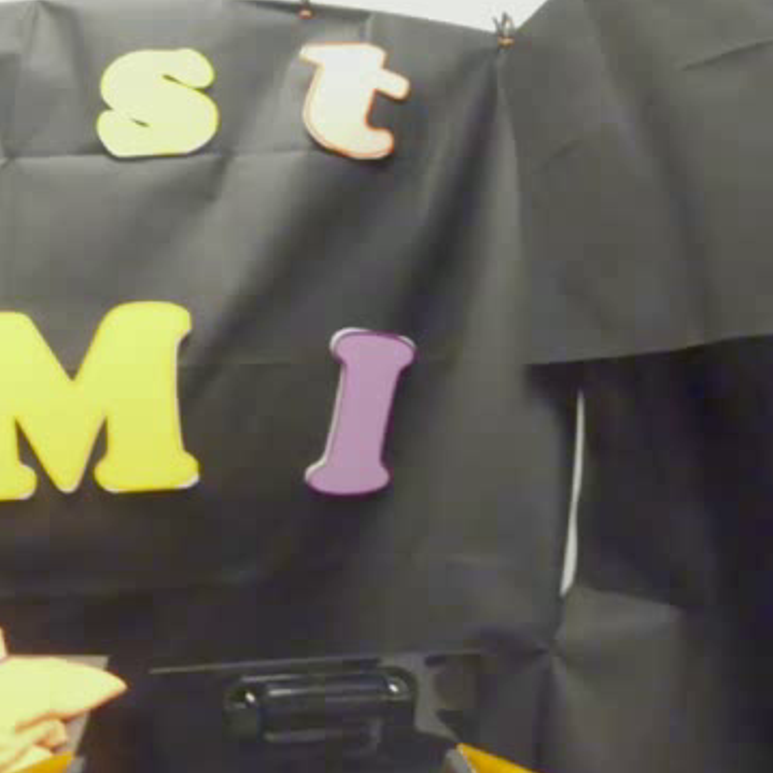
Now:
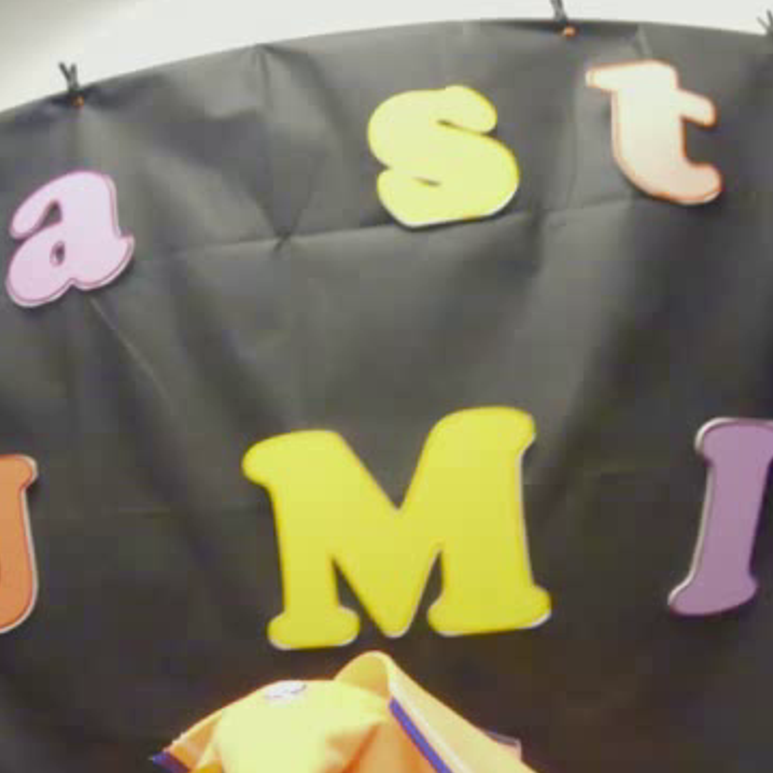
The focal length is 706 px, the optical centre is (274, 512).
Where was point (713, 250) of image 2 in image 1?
[374, 197]
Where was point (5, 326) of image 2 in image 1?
out of view
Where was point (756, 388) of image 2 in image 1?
[396, 311]
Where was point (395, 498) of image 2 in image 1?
[70, 371]
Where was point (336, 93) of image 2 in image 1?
[87, 46]
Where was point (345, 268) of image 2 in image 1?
[56, 185]
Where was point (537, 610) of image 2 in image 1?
[186, 473]
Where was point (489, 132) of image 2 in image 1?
[203, 88]
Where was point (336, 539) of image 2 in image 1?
[20, 404]
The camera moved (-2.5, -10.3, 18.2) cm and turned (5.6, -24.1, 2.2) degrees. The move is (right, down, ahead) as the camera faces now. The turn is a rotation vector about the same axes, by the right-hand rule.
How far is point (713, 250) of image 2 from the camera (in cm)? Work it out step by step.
In image 1: (374, 197)
Lens distortion: too large to triangulate
Estimated depth ≈ 74.1 cm
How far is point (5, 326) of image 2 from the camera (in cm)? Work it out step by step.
In image 1: out of view, so can't triangulate
Estimated depth ≈ 95.5 cm
